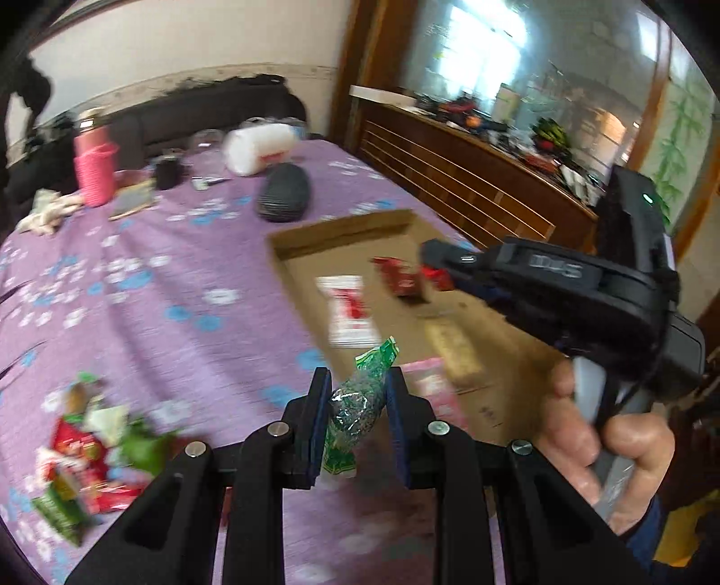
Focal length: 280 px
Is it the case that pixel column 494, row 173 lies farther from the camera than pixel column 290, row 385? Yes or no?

Yes

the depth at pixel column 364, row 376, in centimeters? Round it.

From where the picture was taken, pixel column 364, row 376 is about 12 cm away.

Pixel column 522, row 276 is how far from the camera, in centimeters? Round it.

Relative to the camera, pixel column 522, row 276 sits at a depth of 10 cm.

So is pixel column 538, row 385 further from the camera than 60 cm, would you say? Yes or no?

No

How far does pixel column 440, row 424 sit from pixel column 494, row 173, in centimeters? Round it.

The estimated distance from pixel column 440, row 424 to pixel column 494, row 173 is 92 cm.

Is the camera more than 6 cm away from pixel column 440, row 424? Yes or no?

Yes

